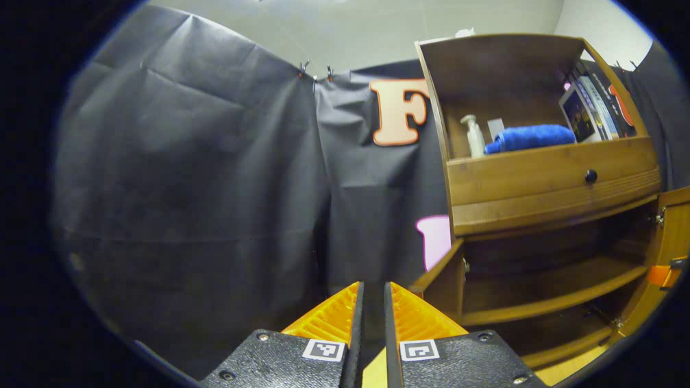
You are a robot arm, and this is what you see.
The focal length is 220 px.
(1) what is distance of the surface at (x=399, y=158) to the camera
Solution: 0.740 m.
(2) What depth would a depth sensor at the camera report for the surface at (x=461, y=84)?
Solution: 0.592 m.
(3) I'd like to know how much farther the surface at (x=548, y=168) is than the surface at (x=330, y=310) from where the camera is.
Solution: 0.154 m.
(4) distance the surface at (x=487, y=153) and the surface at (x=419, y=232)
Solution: 0.385 m.
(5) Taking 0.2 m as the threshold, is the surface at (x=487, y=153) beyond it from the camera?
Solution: Yes.
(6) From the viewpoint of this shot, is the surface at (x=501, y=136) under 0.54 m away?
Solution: Yes.
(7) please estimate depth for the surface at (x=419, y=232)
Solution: 0.676 m.
